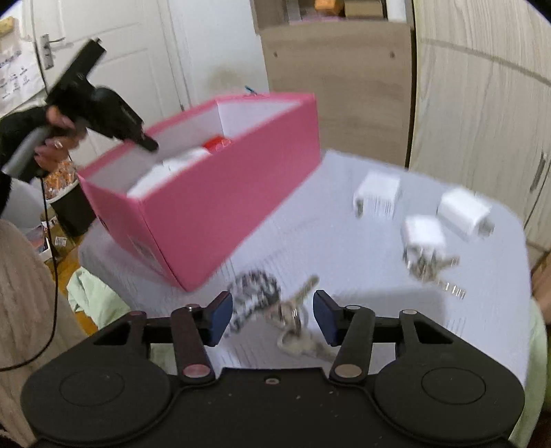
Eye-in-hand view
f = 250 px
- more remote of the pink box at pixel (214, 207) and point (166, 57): point (166, 57)
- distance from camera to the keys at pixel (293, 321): 200 mm
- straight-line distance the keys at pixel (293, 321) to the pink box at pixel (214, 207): 119 mm
